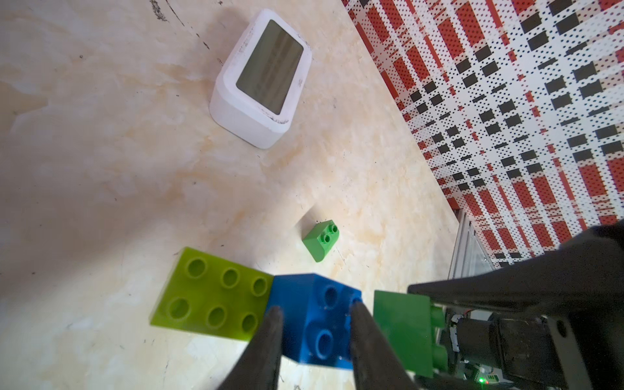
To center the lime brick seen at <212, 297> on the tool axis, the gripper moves 4.6 centimeters left and 0.5 centimeters up.
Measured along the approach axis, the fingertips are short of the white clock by 17.8 centimeters.
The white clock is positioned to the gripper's left.
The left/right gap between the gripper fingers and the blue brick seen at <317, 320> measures 0.1 centimeters right.
